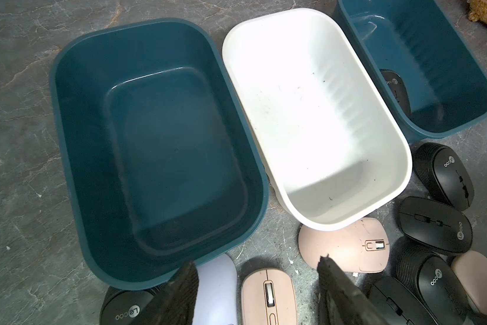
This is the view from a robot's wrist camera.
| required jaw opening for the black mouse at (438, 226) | 5.7 centimetres |
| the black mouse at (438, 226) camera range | 25.2 centimetres |
